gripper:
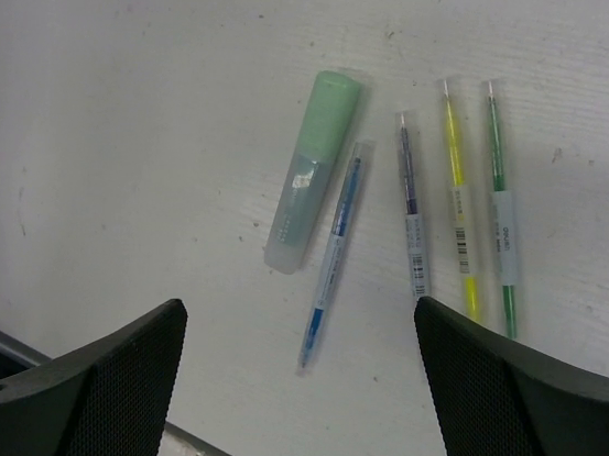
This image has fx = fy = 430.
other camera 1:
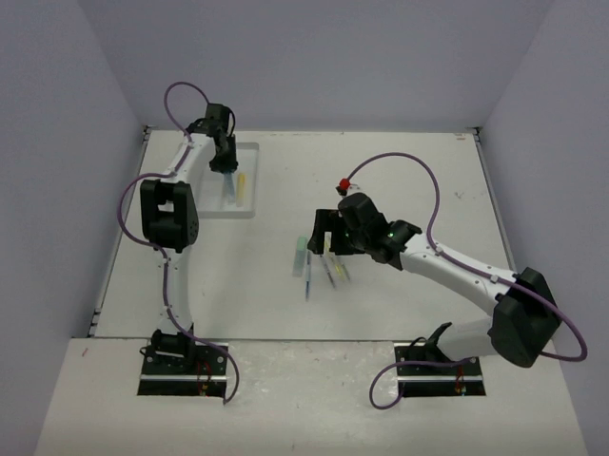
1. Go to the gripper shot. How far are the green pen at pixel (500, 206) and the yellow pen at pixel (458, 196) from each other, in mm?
21mm
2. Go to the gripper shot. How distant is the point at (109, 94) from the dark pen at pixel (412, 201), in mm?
222mm
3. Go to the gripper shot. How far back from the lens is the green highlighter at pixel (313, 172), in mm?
243mm
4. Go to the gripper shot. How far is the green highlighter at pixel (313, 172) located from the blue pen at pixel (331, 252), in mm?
48mm
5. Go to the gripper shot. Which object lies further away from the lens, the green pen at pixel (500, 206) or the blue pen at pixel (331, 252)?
The blue pen
